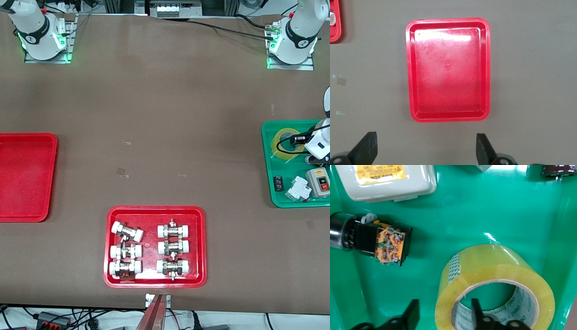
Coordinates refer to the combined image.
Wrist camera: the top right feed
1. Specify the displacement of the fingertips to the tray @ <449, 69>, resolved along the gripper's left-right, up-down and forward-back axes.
48mm to the right, 30mm up, 409mm forward
